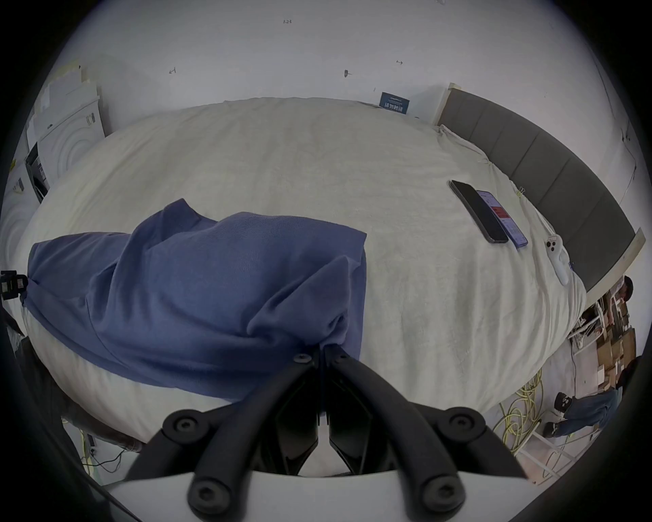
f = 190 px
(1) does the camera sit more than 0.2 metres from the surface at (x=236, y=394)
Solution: Nope
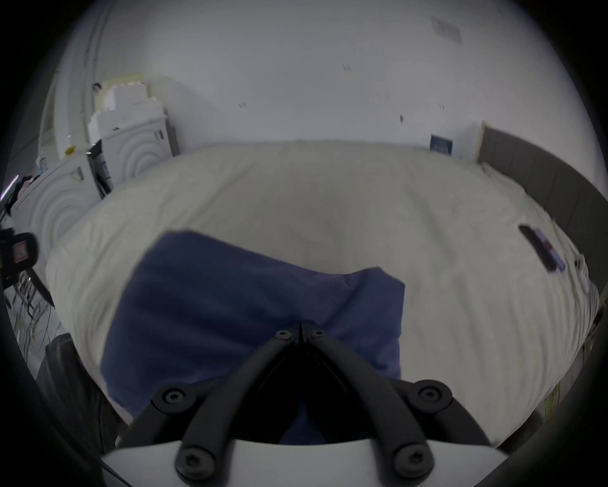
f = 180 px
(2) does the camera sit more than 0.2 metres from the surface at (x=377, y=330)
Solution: Nope
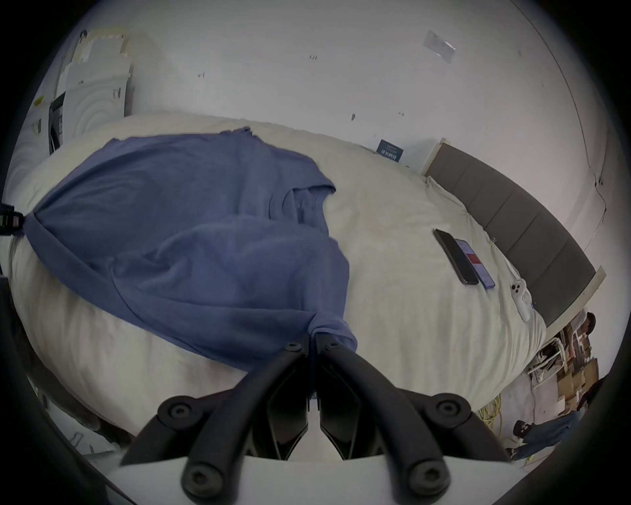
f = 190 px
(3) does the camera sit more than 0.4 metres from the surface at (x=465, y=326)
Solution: Nope
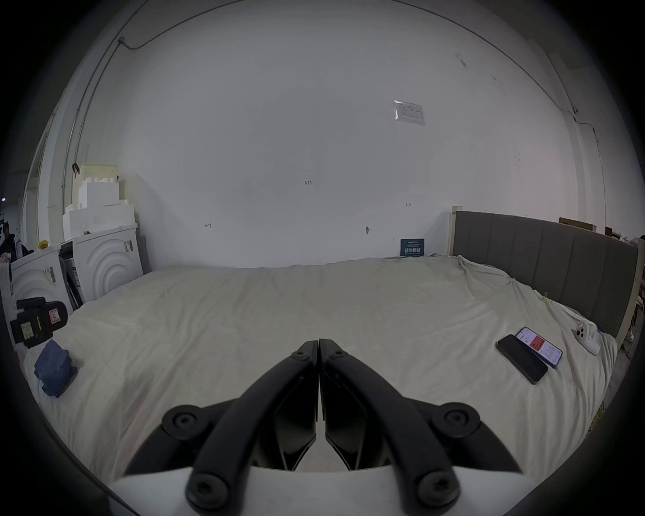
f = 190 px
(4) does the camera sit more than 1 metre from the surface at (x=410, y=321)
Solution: Nope
